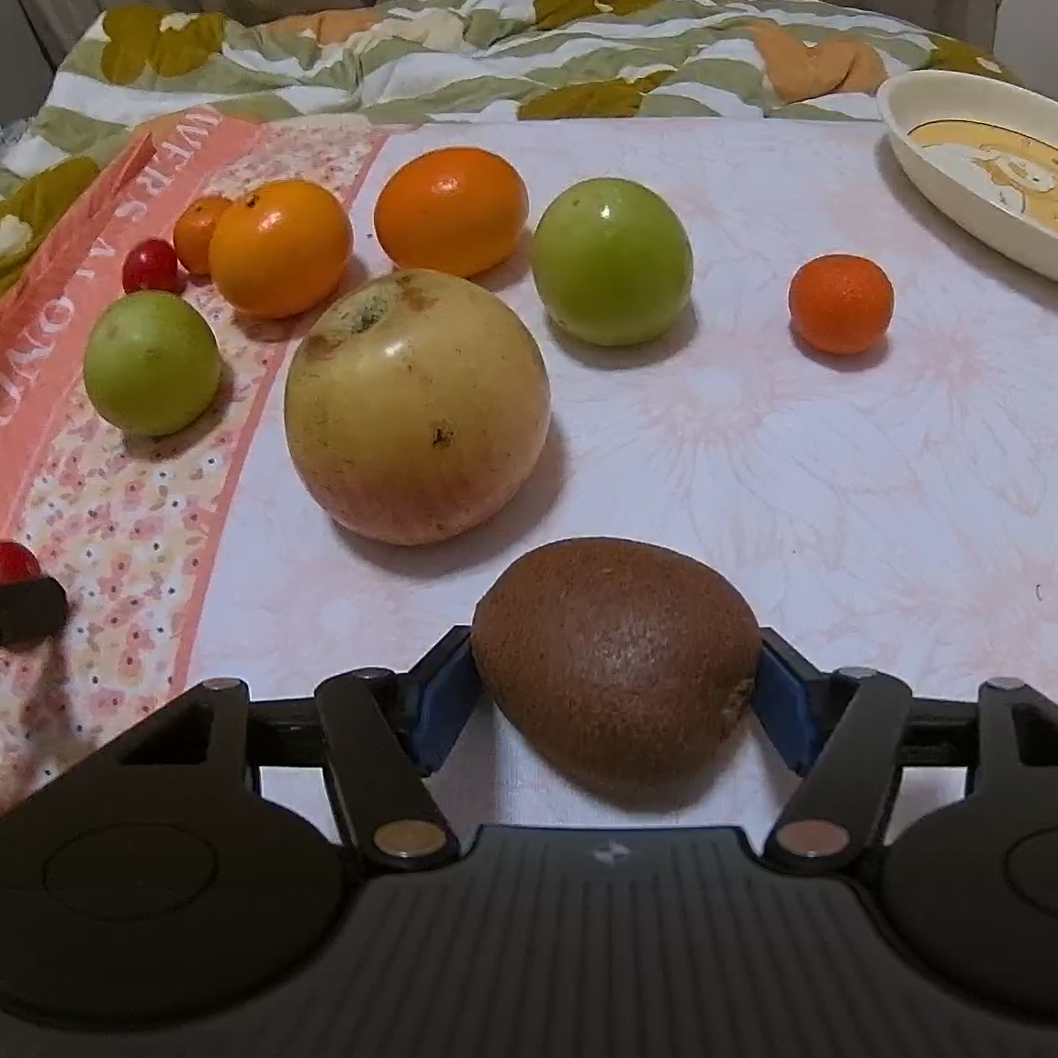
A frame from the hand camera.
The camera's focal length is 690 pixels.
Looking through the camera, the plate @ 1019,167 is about 31cm away.
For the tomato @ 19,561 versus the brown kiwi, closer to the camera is the brown kiwi.
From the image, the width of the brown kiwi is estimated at 5cm.
